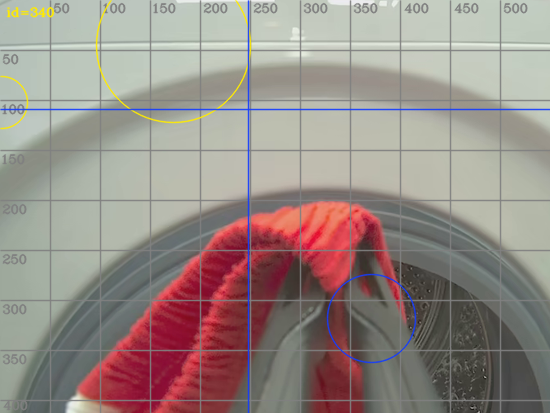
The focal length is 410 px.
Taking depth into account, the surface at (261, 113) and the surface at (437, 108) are 8 centimeters apart.
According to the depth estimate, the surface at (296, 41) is 16 centimeters from the camera.
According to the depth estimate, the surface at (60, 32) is 16 centimeters from the camera.
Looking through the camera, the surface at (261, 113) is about 17 centimeters away.
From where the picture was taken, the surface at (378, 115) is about 17 centimeters away.
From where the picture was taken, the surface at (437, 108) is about 17 centimeters away.
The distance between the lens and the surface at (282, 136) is 17 centimeters.
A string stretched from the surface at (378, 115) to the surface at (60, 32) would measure 13 centimeters.
